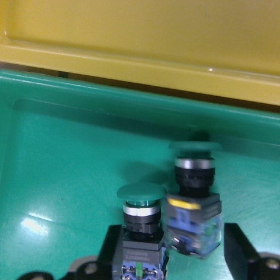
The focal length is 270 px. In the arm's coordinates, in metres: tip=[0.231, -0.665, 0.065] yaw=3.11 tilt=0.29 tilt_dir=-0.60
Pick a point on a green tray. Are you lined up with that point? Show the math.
Green tray: at (52, 175)
Where the gripper would land: (180, 223)
Error right in the picture ≈ -0.122 m
Error up in the picture ≈ 0.031 m
Picture right, in the arm's axes = (cos(yaw), sin(yaw)) = (cos(3.11), sin(3.11)) = (-1.000, 0.032)
Picture up, in the arm's axes = (-sin(yaw), cos(yaw)) = (-0.032, -1.000)
Move = error right * picture right + error up * picture up = -0.122 * (-1.000, 0.032) + 0.031 * (-0.032, -1.000) = (0.121, -0.035) m
Target = tip + move = (0.231, -0.665) + (0.121, -0.035) = (0.352, -0.700) m
Distance to move = sqrt(0.121^2 + (-0.035)^2) = 0.126 m
Lined up (within 0.02 m)? 0.126 >= 0.02, so no
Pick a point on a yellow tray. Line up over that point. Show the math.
Yellow tray: at (139, 34)
Where the gripper would land: (180, 223)
Error right in the picture ≈ -0.035 m
Error up in the picture ≈ 0.151 m
Picture right, in the arm's axes = (cos(yaw), sin(yaw)) = (cos(3.11), sin(3.11)) = (-1.000, 0.032)
Picture up, in the arm's axes = (-sin(yaw), cos(yaw)) = (-0.032, -1.000)
Move = error right * picture right + error up * picture up = -0.035 * (-1.000, 0.032) + 0.151 * (-0.032, -1.000) = (0.030, -0.152) m
Target = tip + move = (0.231, -0.665) + (0.030, -0.152) = (0.261, -0.817) m
Distance to move = sqrt(0.030^2 + (-0.152)^2) = 0.155 m
Lined up before moving (within 0.02 m)? 0.155 >= 0.02, so no
